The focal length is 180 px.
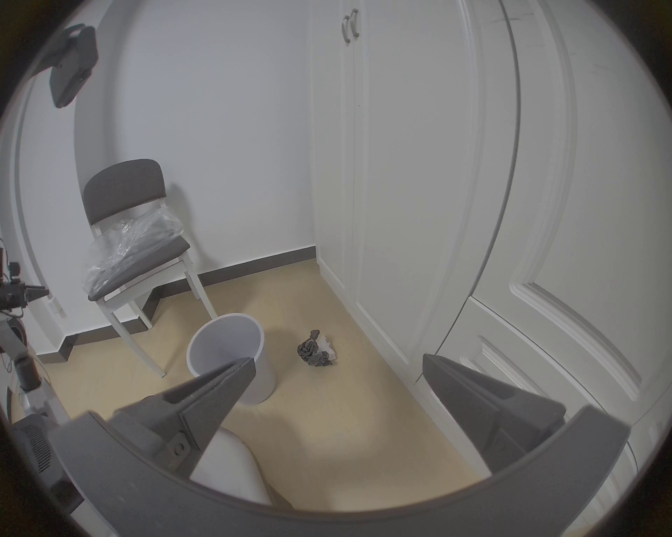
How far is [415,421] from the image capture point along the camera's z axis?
1.402ft

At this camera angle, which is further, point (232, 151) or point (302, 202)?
point (302, 202)

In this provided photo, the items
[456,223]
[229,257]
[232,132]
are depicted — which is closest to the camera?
[456,223]

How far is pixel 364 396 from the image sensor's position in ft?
1.688

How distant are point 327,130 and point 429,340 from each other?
28.61 inches

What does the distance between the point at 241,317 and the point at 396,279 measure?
462 millimetres

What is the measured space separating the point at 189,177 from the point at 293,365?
1.016 m

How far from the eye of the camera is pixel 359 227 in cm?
54.3

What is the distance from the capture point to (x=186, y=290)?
952 millimetres

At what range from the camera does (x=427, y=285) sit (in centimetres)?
35.5

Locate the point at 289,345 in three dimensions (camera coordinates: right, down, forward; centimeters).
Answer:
(-18.7, 31.1, 68.6)

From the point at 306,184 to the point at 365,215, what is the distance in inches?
26.26

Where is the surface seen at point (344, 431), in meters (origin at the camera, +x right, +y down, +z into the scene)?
(0.025, 0.480, 0.421)

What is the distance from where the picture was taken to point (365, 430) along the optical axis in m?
0.421

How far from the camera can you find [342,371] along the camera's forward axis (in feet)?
1.958

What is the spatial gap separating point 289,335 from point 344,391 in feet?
1.063

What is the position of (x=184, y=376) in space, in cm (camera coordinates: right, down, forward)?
(-59.6, 42.4, 51.4)

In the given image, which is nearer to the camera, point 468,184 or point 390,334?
point 468,184

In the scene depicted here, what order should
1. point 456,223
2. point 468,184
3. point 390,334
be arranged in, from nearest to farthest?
1. point 468,184
2. point 456,223
3. point 390,334

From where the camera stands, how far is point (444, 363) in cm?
7.4

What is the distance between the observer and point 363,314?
66.5 cm

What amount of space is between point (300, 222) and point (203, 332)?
83.7 cm

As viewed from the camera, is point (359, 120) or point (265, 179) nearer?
point (359, 120)
